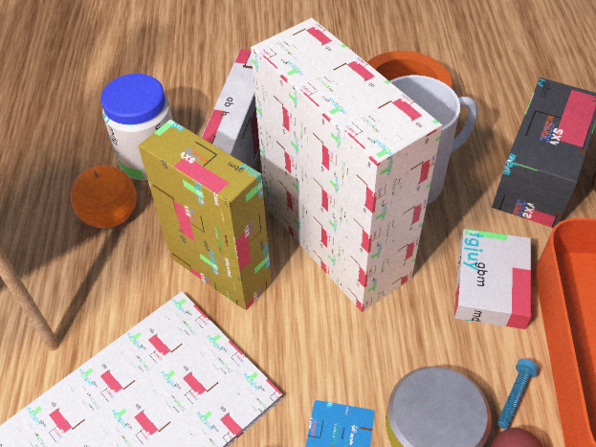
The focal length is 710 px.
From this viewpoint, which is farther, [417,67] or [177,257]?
[417,67]

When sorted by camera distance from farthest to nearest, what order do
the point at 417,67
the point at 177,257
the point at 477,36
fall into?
the point at 477,36 → the point at 417,67 → the point at 177,257

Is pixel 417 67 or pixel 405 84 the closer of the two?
pixel 405 84

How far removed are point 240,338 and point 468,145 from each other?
0.348m

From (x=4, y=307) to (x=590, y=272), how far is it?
57.7 centimetres

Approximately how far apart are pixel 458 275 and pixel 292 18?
450 millimetres

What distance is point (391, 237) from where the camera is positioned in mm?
612

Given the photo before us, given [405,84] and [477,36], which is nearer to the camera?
[405,84]

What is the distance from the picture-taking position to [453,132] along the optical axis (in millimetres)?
696

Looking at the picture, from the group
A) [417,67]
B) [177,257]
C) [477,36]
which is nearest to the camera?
[177,257]

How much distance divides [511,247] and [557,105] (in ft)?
0.540

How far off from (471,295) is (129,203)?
350 mm

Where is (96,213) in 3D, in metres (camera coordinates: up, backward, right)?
(0.010, -0.710, -0.201)

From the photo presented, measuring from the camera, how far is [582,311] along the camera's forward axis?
2.218 feet

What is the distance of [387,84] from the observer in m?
0.561

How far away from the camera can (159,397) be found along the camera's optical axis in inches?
24.61

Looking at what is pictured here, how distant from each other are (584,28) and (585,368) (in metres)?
0.499

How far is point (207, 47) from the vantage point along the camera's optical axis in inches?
36.36

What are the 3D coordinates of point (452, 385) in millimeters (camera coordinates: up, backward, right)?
(-136, -600, 131)

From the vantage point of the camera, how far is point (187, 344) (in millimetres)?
656

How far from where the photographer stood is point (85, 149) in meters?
0.819

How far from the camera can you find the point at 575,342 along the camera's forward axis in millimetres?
657

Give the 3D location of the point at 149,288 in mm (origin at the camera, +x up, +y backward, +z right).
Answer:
(-64, -704, -147)
